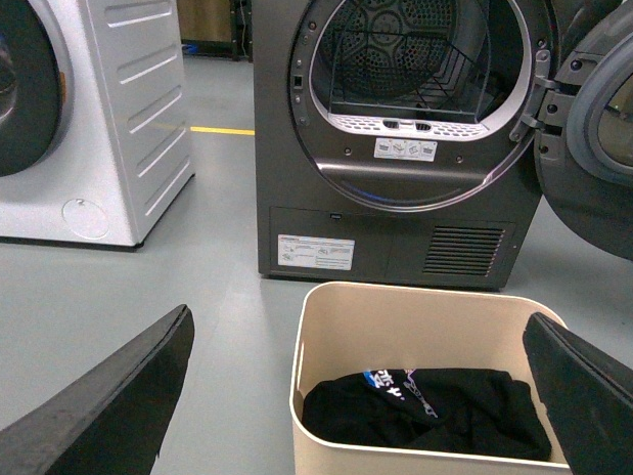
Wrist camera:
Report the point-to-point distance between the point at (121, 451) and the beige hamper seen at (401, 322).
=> 59.1 cm
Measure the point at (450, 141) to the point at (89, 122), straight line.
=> 77.6 cm
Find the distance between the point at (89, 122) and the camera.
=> 90.7 cm
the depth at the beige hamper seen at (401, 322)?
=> 62.8 cm
